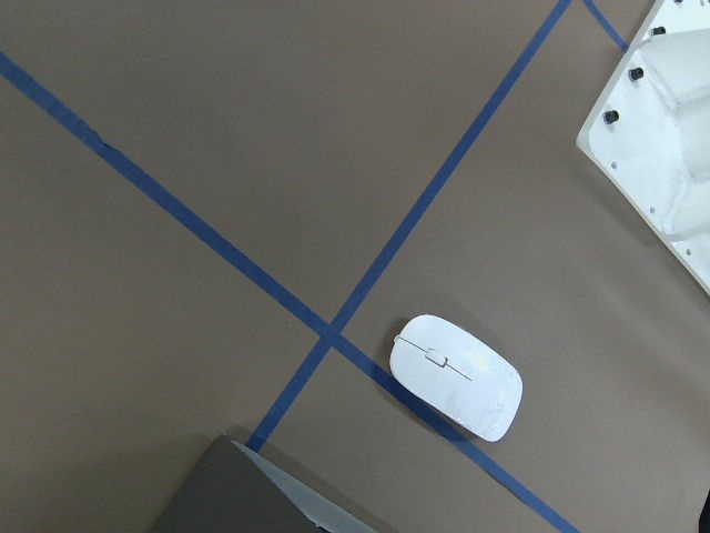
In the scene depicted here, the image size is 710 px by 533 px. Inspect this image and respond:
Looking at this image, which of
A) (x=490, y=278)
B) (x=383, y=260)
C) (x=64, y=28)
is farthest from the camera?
(x=490, y=278)

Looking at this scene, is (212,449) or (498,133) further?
(498,133)

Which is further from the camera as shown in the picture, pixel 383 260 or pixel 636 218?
pixel 636 218

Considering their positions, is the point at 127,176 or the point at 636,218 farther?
the point at 636,218

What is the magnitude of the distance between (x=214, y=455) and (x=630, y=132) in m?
0.431

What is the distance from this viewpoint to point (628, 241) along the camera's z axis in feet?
1.531

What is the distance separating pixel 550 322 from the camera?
0.422m

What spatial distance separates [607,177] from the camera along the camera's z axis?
0.463 metres

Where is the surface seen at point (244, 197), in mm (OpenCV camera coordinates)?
(-71, -46, 331)

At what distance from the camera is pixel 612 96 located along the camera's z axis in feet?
1.496

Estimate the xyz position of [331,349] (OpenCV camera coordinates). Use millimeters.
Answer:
(-16, 54, 345)

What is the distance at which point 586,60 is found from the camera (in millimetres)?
469

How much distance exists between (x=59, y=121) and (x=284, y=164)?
13.2 centimetres

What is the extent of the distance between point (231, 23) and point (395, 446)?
0.304 m

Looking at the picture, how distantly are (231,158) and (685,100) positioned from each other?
41.6cm

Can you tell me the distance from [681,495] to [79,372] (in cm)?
50.7

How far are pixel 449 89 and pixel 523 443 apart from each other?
282 millimetres

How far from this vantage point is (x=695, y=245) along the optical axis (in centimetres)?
47.7

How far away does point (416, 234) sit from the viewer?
14.96 inches

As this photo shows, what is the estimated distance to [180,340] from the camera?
12.09 inches

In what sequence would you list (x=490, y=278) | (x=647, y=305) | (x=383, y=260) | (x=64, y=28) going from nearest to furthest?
(x=64, y=28) → (x=383, y=260) → (x=490, y=278) → (x=647, y=305)

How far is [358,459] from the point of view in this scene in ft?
1.129

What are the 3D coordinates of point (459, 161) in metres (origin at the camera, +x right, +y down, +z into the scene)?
(0.082, -0.084, 0.402)
